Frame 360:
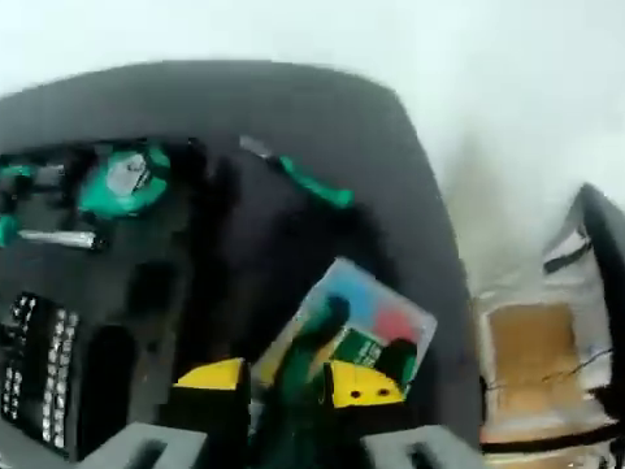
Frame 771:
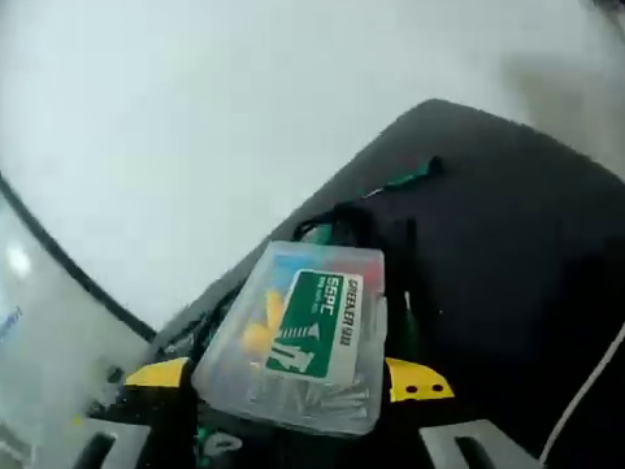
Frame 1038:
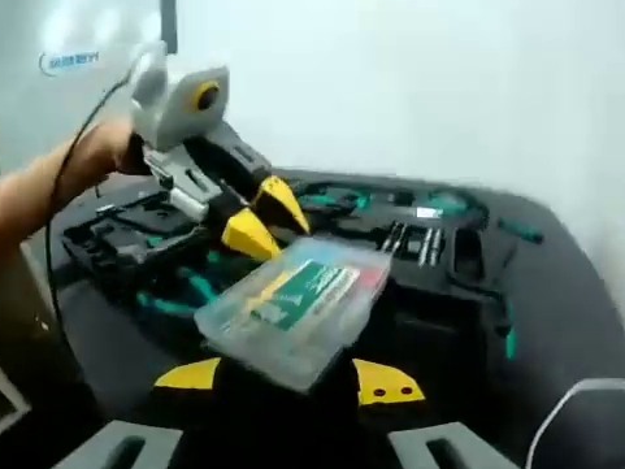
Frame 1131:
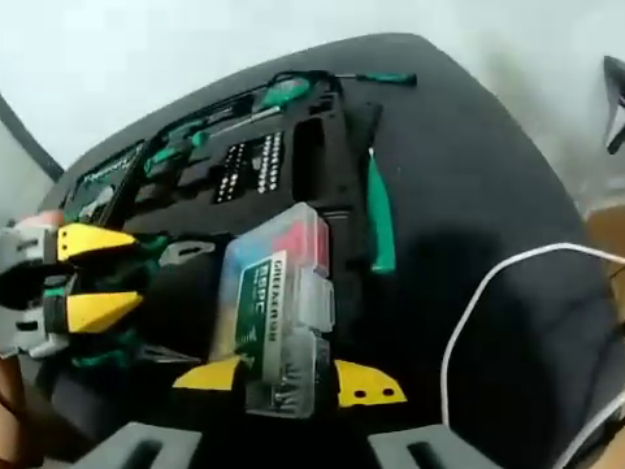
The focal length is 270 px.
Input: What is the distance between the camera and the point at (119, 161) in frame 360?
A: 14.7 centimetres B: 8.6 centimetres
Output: A
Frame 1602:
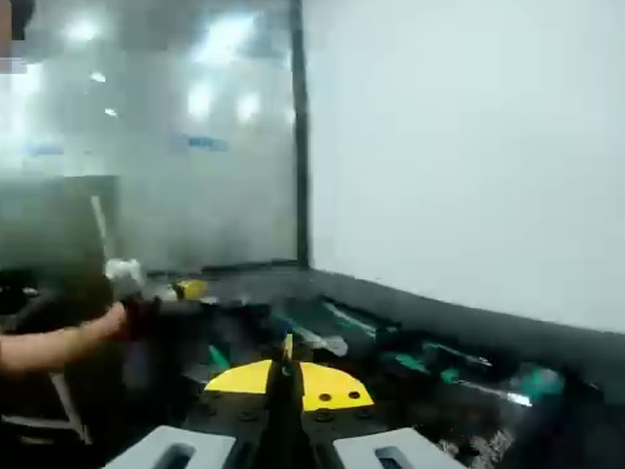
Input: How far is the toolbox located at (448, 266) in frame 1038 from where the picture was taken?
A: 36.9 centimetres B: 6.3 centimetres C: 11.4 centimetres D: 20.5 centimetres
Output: D
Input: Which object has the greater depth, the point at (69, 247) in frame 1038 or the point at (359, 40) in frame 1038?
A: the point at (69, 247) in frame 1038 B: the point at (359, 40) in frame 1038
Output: B
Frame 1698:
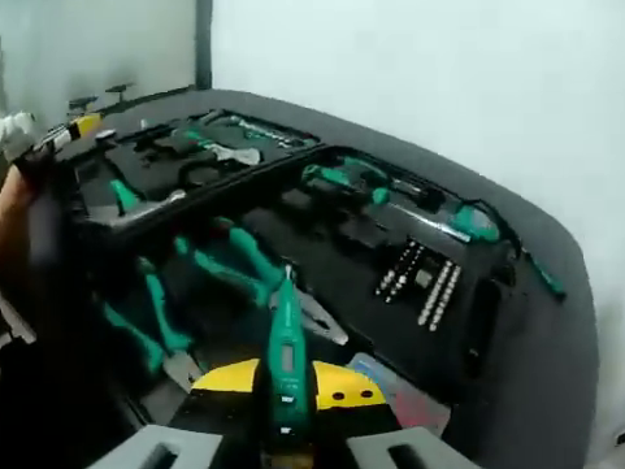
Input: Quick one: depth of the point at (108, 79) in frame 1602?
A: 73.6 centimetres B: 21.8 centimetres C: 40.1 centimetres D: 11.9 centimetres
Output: A
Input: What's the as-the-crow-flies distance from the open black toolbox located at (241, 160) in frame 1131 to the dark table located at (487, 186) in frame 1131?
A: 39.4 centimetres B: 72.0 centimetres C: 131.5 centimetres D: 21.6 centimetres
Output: D
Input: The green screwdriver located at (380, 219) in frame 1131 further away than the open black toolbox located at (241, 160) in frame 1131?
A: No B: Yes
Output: A
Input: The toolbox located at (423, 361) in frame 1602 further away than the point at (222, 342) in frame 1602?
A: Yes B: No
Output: B
